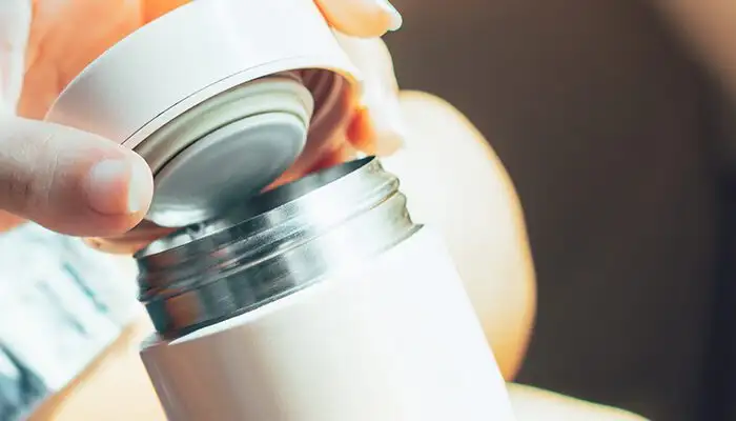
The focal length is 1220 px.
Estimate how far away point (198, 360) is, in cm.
23.0
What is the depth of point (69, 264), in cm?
32.0
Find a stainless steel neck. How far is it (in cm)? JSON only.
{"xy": [272, 245], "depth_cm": 23.2}
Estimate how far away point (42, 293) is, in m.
0.312
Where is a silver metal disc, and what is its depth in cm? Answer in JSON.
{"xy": [225, 167], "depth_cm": 24.0}
